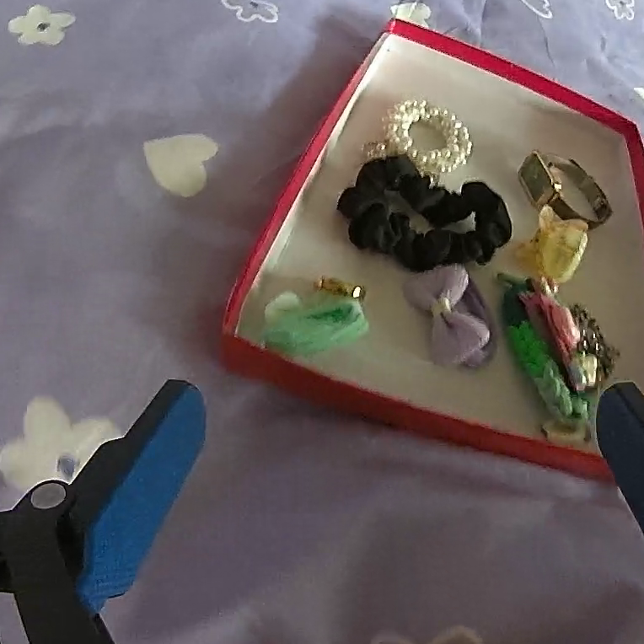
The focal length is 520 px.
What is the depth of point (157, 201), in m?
0.21
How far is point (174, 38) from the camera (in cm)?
27.5
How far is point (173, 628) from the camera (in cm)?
10.8
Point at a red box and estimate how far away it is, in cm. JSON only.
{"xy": [290, 213], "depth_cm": 23.4}
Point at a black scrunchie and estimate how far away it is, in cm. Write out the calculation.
Pixel: (420, 216)
Endpoints: (343, 191), (503, 246)
Size in the image = sqrt((503 - 343)^2 + (246 - 191)^2) = 169 px
Real size: about 8.4 cm
Depth = focal length * real size / size in the image = 520 * 8.4 / 169 = 25.8 cm
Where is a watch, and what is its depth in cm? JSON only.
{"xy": [564, 188], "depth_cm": 33.3}
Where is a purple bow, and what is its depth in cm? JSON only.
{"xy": [458, 319], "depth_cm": 22.2}
